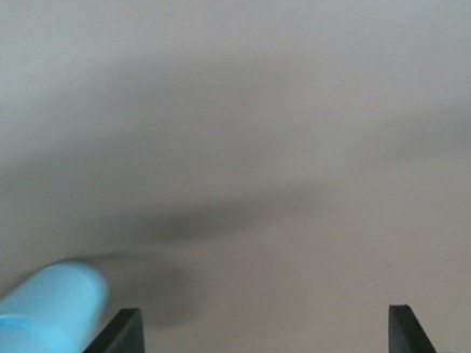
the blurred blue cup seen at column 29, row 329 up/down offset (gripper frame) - 6 centimeters down.
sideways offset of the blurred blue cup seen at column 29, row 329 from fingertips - 15 centimeters left.
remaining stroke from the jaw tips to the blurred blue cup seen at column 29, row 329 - 9 centimeters.
